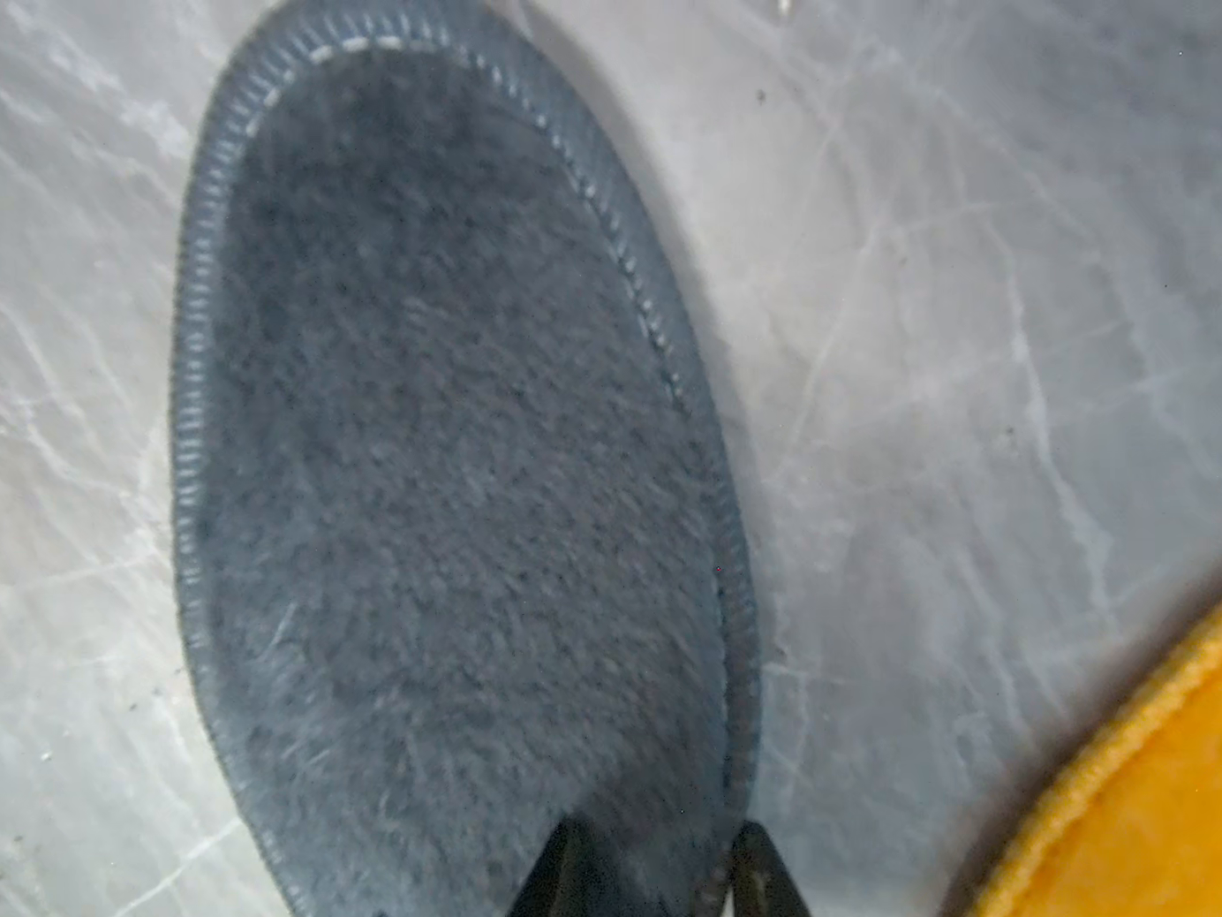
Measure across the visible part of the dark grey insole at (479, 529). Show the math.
Physical size: about 8.4 cm
Edges: (174, 538), (741, 522)
Apparent size = sqrt((741 - 174)^2 + (538 - 522)^2) = 567 px
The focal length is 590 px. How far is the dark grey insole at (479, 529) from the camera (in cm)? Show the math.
Distance = focal length * physical size / apparent size = 590 * 8.4 / 567 = 8.7 cm
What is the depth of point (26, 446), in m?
0.087
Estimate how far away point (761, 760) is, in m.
0.098
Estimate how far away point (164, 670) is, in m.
0.094
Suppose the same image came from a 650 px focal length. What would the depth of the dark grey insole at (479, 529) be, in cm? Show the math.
Distance = focal length * physical size / apparent size = 650 * 8.4 / 567 = 9.6 cm
